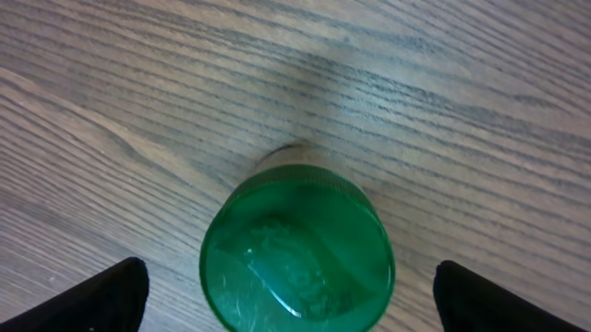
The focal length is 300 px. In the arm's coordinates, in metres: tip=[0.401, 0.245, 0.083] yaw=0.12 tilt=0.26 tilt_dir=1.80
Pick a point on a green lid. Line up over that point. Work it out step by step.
Green lid: pixel (296, 261)
Where the gripper would land: (292, 272)
Offset right in the picture ≈ 0.001 m
Offset up in the picture ≈ 0.003 m
Picture right, in the arm's axes = (cos(yaw), sin(yaw)) = (cos(0.12), sin(0.12)) = (0.993, 0.120)
Picture up, in the arm's axes = (-sin(yaw), cos(yaw)) = (-0.120, 0.993)
Move = offset right * picture right + offset up * picture up = 0.001 * (0.993, 0.120) + 0.003 * (-0.120, 0.993) = (0.001, 0.003) m
Goal = tip + move = (0.401, 0.245) + (0.001, 0.003) = (0.402, 0.248) m
Distance to move = sqrt(0.001^2 + 0.003^2) = 0.003 m
Lined up before moving (within 0.02 m)? 0.003 < 0.02, so yes
